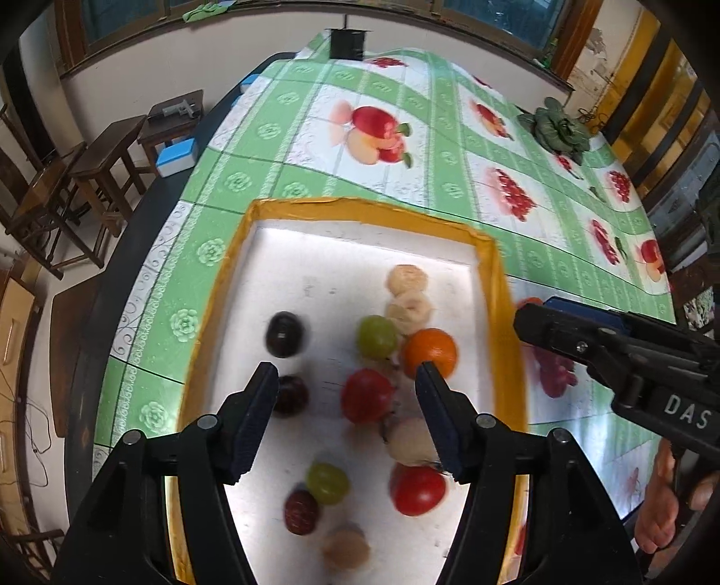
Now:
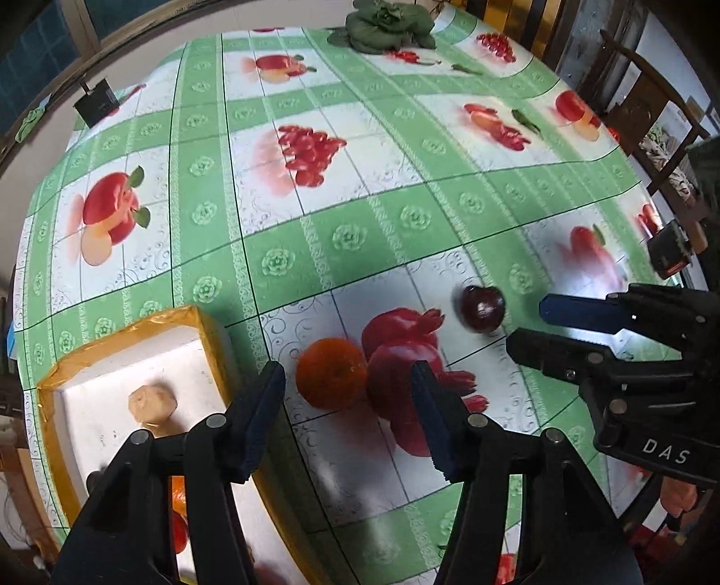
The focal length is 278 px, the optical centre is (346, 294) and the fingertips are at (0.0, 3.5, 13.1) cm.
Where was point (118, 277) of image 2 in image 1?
[377, 183]
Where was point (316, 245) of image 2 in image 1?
[521, 253]
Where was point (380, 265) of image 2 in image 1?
[547, 282]
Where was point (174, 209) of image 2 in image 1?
[430, 172]
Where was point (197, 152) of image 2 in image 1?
[446, 146]
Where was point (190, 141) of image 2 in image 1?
[441, 134]
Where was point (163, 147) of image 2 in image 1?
[424, 124]
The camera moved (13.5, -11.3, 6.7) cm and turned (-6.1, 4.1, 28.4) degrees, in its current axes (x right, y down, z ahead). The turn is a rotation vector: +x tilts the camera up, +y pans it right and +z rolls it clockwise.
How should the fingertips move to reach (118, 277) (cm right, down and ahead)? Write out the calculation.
Same point in image 1: (377, 183)
Lens distortion: too large to triangulate
Estimated depth ≈ 16.5 cm
Right of the camera ≈ -18.1 cm
Down from the camera ≈ -1.4 cm
From the fingertips = (right, down, depth) - fingertips = (-18.1, -1.4, 16.5) - (0.0, 3.5, 13.1) = (-18.1, -4.9, 3.4) cm
Would the fingertips close on that exact spot? no
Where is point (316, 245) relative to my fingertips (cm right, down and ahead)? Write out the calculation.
Same point in image 1: (521, 253)
Lens distortion: too large to triangulate
Estimated depth ≈ 17.8 cm
Right of the camera = (x - centre x) × depth / focal length = (316 - 346) × 17.8 / 278 = -1.9 cm
Down from the camera = (y - centre y) × depth / focal length = (245 - 294) × 17.8 / 278 = -3.1 cm
From the fingertips = (right, down, depth) - fingertips = (-1.9, -3.1, 17.8) - (0.0, 3.5, 13.1) = (-1.9, -6.6, 4.7) cm
Would the fingertips close on that exact spot? no
